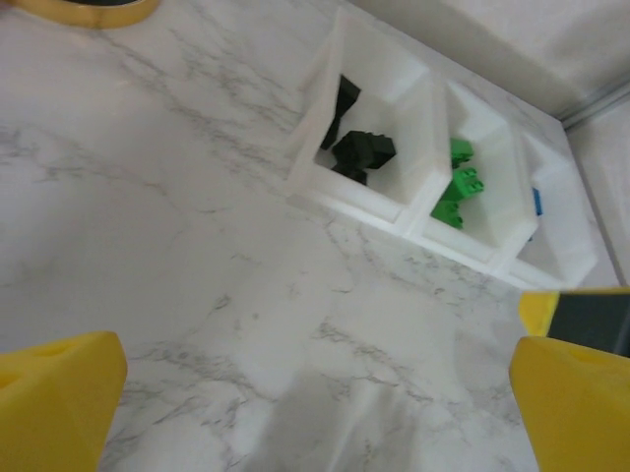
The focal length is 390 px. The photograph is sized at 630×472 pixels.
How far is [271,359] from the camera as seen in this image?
27.7cm

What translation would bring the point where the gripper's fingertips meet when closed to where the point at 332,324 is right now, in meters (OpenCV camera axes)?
(0.014, 0.043, 0.219)

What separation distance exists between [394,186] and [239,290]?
181 mm

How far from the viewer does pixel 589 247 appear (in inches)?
17.05

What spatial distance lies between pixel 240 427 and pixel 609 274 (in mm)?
634

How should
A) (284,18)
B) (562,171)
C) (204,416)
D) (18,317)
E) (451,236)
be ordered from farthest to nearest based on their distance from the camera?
(562,171) > (284,18) > (451,236) > (204,416) > (18,317)

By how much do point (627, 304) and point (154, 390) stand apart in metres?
0.259

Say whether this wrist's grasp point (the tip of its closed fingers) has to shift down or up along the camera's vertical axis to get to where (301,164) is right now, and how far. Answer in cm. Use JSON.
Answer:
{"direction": "up", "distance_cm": 8.4}

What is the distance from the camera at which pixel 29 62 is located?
0.883 ft

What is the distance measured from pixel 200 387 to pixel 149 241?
0.104 metres

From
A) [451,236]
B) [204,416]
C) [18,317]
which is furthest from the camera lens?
[451,236]

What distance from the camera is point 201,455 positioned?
0.762ft

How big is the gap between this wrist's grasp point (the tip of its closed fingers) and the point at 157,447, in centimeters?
18.4

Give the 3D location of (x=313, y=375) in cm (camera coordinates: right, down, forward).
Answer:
(0.0, 10.6, 28.9)

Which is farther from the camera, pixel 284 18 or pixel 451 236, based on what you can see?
pixel 284 18

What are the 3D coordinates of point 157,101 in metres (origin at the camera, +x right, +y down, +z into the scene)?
(-0.126, -0.107, 0.310)

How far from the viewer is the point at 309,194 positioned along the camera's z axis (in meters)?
0.315

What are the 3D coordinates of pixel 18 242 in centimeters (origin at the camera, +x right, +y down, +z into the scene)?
(-17.5, 0.5, 22.6)

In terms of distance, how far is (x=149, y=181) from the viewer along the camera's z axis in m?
0.281

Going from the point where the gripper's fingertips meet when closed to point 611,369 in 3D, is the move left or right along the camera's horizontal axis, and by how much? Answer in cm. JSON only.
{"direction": "right", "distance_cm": 5.9}

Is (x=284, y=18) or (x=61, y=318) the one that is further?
(x=284, y=18)

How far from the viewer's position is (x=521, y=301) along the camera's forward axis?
0.237 metres

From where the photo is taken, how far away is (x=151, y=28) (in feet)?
1.096

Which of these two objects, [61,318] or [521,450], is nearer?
[61,318]

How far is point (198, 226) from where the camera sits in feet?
0.942

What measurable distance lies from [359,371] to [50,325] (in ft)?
0.712

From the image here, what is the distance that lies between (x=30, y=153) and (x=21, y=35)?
97 millimetres
